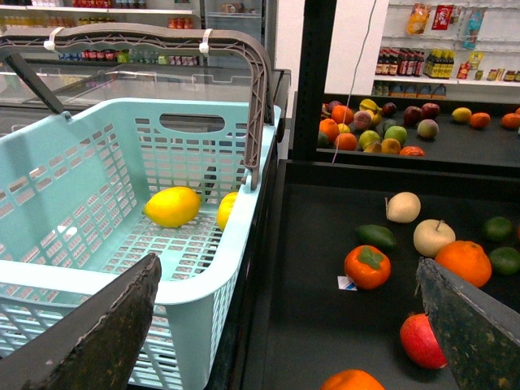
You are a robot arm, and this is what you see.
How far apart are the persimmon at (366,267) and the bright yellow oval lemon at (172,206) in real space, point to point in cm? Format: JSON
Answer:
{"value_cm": 37.6}
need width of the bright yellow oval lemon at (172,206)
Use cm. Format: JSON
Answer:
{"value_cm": 6.8}
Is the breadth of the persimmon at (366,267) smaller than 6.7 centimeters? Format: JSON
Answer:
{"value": false}
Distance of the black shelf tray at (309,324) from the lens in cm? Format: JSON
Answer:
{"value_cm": 56.6}
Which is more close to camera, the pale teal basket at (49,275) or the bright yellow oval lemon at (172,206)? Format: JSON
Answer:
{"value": "pale teal basket"}
